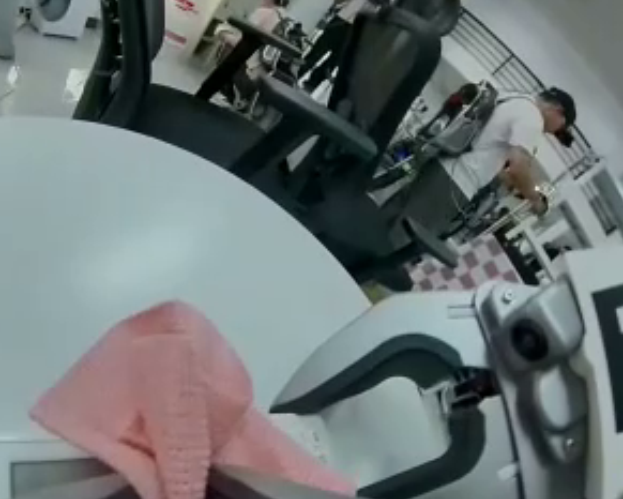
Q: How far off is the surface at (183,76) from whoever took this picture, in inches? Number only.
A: 83.2
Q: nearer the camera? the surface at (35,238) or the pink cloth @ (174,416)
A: pink cloth @ (174,416)
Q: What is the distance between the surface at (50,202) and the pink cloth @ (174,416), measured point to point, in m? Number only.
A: 0.142
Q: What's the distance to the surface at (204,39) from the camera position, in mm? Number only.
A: 2439
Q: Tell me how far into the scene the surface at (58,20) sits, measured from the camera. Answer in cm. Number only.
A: 146.3
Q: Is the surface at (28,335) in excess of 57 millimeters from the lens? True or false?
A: true
